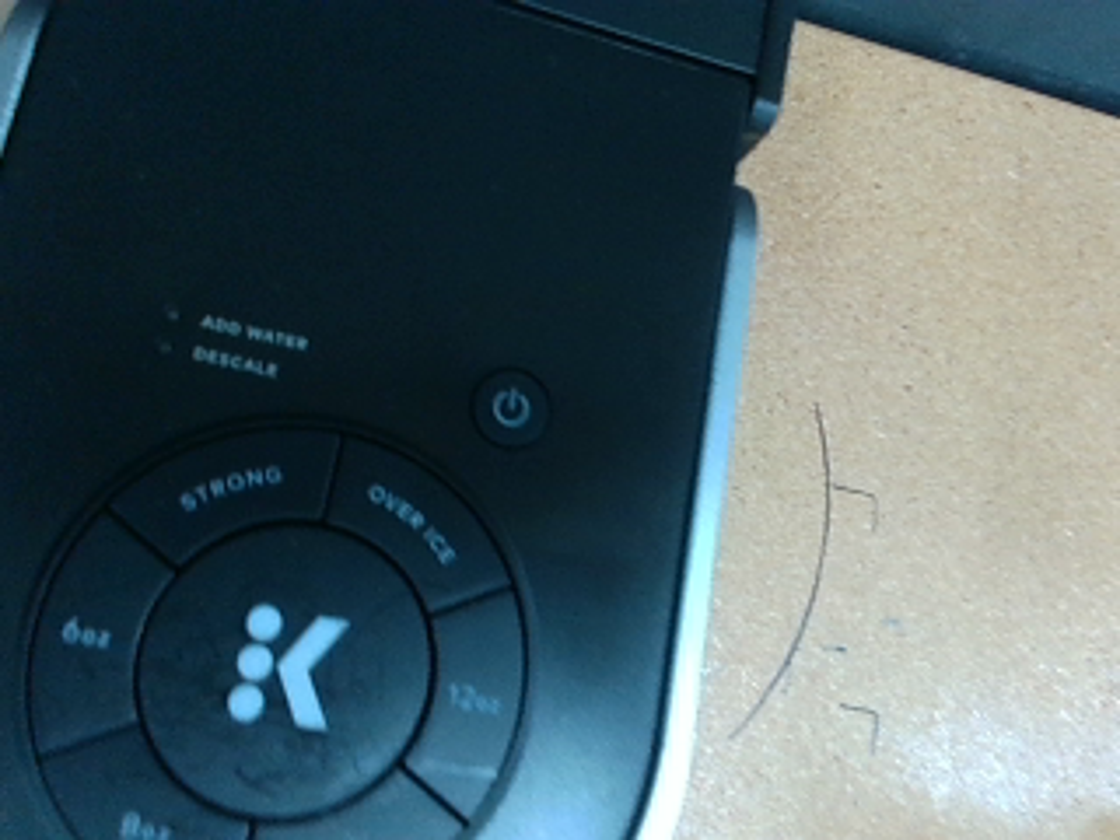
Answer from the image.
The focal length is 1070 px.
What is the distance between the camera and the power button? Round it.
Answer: 16cm
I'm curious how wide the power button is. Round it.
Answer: 1cm
